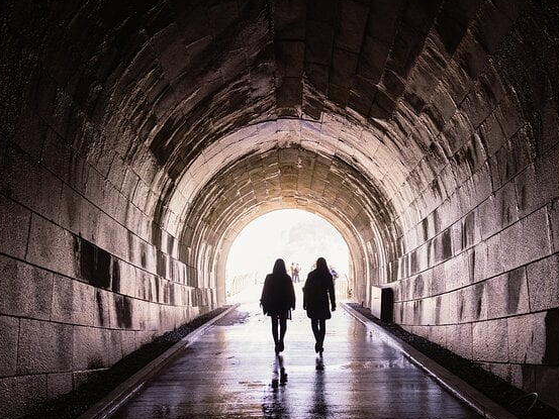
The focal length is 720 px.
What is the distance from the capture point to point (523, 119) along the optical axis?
6553mm

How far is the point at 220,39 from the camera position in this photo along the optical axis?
8.31 metres

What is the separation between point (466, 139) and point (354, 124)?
3778 mm

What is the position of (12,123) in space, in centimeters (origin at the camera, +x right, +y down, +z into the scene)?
(-201, -65, 551)

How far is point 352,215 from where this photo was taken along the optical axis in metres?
21.9

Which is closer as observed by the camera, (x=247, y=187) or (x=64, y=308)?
(x=64, y=308)

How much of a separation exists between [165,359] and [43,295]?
3889 millimetres

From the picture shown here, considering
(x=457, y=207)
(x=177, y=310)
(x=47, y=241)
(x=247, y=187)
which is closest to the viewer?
(x=47, y=241)

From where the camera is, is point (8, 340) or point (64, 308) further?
point (64, 308)

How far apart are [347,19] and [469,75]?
5.00ft

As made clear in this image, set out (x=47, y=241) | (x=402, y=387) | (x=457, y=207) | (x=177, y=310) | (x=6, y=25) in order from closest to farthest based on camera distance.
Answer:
(x=6, y=25), (x=47, y=241), (x=402, y=387), (x=457, y=207), (x=177, y=310)

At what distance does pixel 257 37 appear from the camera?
8688 mm

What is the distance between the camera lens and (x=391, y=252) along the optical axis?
1742cm

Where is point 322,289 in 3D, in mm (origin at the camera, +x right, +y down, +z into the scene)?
(663, 1217, 11014)

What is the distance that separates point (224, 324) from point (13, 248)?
42.1ft

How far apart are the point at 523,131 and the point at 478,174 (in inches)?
72.0

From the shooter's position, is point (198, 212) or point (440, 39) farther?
point (198, 212)

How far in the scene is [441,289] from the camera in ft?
36.6

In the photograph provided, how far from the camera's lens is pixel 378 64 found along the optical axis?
8902 mm

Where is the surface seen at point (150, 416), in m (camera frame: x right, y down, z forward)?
(-1.15, 1.84, 6.44)

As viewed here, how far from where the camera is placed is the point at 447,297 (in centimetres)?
1059

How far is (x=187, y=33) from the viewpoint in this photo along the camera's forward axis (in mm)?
7731

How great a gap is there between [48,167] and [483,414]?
4.39 metres
